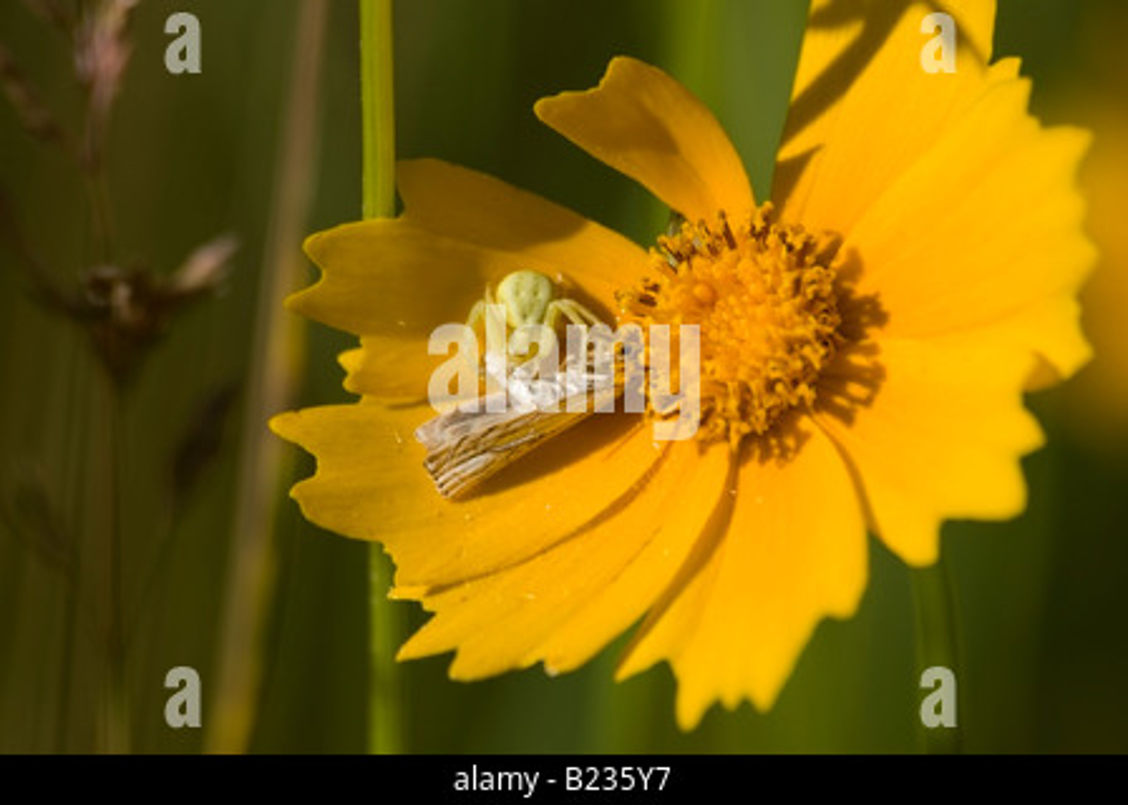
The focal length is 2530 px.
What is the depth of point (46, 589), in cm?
17.0
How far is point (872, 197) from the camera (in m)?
0.143
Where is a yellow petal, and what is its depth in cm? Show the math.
Position in the image: (469, 527)
Endpoints: (298, 486), (630, 491)
Size in pixels = √((630 − 298)² + (491 − 486)²) = 332 px
True size ≈ 1.9 cm
Depth = focal length × true size ÷ size in pixels = 2530 × 1.9 ÷ 332 = 14.5 cm
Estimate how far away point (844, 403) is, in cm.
14.0
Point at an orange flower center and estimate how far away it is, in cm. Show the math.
Position in the image: (744, 315)
Endpoints: (718, 217), (776, 421)
Size in pixels = √((776 − 718)² + (421 − 217)²) = 212 px
True size ≈ 1.2 cm
Depth = focal length × true size ÷ size in pixels = 2530 × 1.2 ÷ 212 = 14.3 cm
